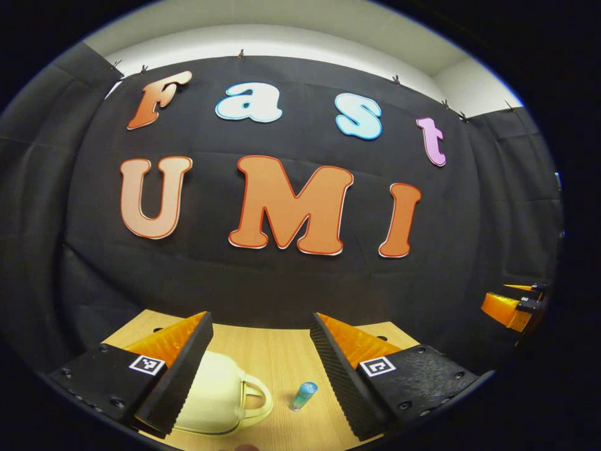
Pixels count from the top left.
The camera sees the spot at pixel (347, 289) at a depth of 71.8 centimeters.
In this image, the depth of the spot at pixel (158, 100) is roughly 50.8 centimeters.
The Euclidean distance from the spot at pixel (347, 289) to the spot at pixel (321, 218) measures 32.5 centimeters.
